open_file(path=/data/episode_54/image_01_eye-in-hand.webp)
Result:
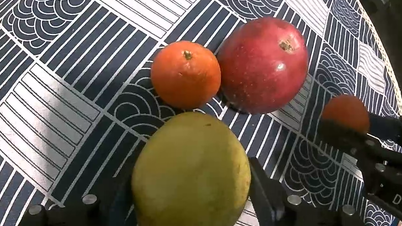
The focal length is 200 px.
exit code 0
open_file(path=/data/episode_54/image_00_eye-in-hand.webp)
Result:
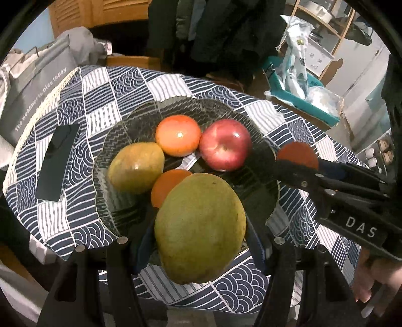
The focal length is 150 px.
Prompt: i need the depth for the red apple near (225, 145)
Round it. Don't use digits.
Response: nineteen centimetres

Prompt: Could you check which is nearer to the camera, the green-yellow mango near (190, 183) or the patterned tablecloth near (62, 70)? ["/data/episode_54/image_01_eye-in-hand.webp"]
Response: the green-yellow mango

